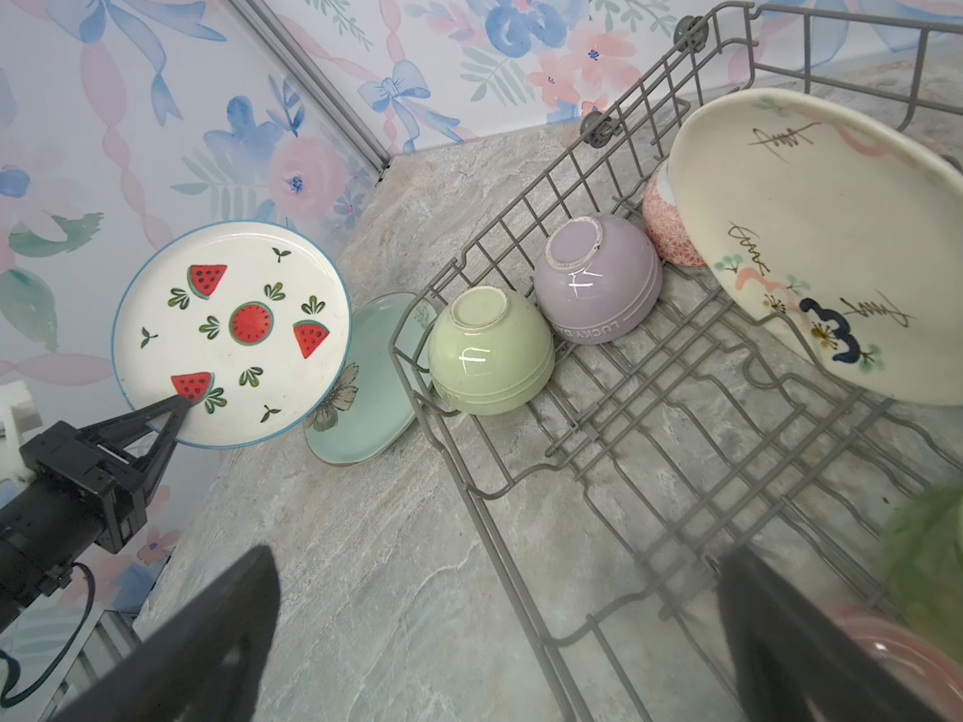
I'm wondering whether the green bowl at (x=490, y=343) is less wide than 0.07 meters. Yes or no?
No.
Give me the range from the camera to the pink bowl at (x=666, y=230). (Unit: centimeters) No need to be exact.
39 centimeters.
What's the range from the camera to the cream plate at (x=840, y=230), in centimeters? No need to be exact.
25 centimeters.
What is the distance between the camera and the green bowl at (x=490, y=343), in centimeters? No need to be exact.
37 centimeters.
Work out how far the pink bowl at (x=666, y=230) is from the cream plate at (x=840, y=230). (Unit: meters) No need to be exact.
0.15 meters.
